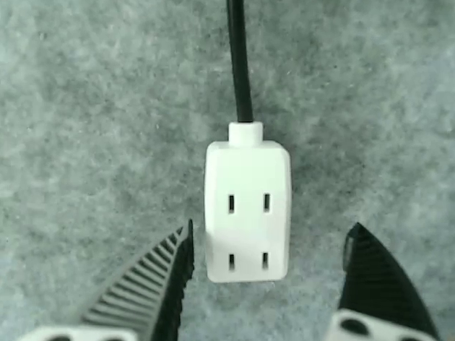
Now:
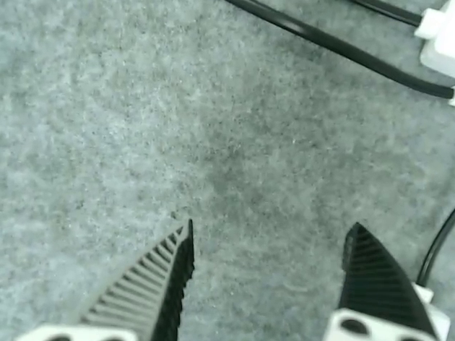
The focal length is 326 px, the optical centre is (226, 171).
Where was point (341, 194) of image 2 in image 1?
[86, 34]
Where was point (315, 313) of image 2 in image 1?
[135, 204]
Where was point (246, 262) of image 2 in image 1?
[10, 173]
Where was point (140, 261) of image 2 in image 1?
on the gripper
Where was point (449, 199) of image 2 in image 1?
out of view
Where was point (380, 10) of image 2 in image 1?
out of view
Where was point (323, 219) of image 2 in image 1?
[81, 80]
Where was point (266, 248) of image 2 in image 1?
[25, 146]
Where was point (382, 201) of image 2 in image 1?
[150, 22]
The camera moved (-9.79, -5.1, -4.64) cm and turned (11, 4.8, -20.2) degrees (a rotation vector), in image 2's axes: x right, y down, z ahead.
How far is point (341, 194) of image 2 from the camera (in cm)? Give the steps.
In image 1: (86, 34)
Lens distortion: small
Corrected for the turn = (86, 34) rotated by (-11, -4.8, 20.2) degrees = (108, 57)
Shift in x = 108 - 341 = -233 px
Pixels from centre = 108 - 226 = -118 px
Depth = (focal length * move right - pixels from centre * move ahead) / shift = (326 * (-9.79) - (-118) * (-4.64)) / (-233) = (-3191.54 - 547.52) / (-233) = -3739.06 / (-233) = 16.0 cm
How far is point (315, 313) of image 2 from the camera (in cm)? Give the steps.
In image 1: (135, 204)
Lens distortion: small
Corrected for the turn = (135, 204) rotated by (-11, -4.8, 20.2) degrees = (85, 229)
Shift in x = 85 - 315 = -230 px
Pixels from centre = 85 - 226 = -141 px
Depth = (focal length * move right - pixels from centre * move ahead) / shift = (326 * (-9.79) - (-141) * (-4.64)) / (-230) = (-3191.54 - 654.24) / (-230) = -3845.78 / (-230) = 16.7 cm
